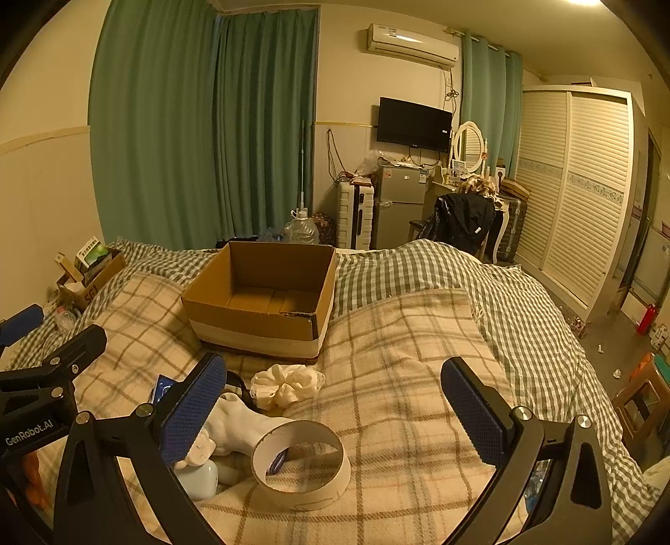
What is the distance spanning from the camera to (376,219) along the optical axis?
2.115 m

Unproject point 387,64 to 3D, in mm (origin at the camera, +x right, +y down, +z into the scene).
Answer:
(488, -2013, 1731)

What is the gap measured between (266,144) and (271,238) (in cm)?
93.4

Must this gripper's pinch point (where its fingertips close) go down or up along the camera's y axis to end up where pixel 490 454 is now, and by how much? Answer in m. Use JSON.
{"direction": "down", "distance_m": 0.018}

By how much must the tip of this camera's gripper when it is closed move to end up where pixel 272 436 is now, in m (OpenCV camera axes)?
(-0.057, 0.105, 0.072)

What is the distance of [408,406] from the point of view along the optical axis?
0.758ft

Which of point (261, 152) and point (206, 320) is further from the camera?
point (261, 152)

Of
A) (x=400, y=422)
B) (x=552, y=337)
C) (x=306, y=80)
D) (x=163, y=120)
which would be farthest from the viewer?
(x=306, y=80)

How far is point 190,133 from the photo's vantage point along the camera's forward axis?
146.3 centimetres

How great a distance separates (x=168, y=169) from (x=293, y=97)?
1.317 meters

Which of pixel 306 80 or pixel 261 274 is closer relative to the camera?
pixel 261 274

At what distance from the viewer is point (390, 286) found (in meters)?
0.481

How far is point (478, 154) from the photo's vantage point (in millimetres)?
2113

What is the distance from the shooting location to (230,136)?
1994mm

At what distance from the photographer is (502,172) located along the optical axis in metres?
2.203

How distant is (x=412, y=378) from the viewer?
271 mm

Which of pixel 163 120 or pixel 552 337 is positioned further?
pixel 163 120

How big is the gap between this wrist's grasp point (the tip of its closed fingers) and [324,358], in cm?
28.0

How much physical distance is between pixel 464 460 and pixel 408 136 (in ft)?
8.156

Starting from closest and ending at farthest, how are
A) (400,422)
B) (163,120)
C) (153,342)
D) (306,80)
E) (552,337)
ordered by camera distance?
(400,422) → (153,342) → (552,337) → (163,120) → (306,80)

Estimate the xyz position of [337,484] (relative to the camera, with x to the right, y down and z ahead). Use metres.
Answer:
(0.002, 0.151, 0.148)

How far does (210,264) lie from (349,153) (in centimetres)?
210.2

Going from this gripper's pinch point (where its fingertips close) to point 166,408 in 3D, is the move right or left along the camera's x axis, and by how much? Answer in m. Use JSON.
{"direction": "left", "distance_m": 0.053}

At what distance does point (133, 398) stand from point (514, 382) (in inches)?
21.39

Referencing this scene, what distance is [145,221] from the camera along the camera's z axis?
3.576ft

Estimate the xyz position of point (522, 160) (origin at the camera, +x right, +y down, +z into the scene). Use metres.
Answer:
(2.094, -1.346, 2.069)

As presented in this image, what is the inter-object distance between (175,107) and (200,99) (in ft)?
1.553
